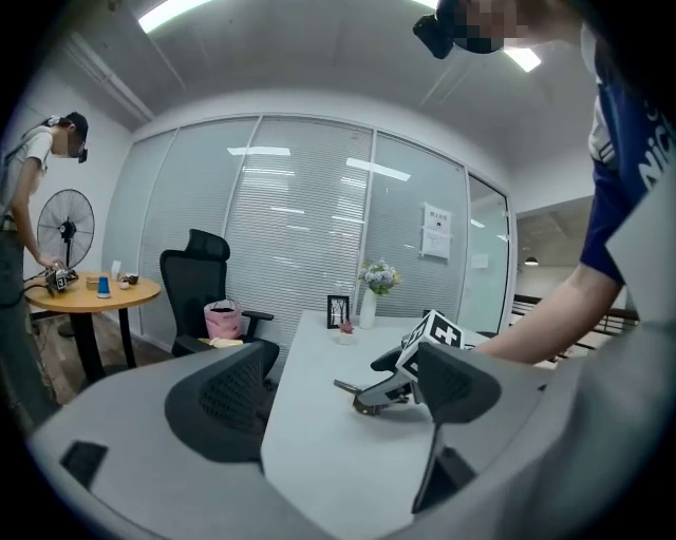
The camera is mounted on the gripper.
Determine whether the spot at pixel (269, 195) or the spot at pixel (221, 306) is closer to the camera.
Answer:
the spot at pixel (221, 306)
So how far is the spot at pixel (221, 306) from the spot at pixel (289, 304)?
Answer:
about 469 mm
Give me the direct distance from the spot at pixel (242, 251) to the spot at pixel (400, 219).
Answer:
about 1277 mm
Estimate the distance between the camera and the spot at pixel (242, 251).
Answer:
about 1083 mm
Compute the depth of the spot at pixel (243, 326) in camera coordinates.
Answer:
about 1057 mm
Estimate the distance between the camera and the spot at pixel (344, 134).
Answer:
about 1182 mm
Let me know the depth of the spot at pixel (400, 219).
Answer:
about 1250 mm
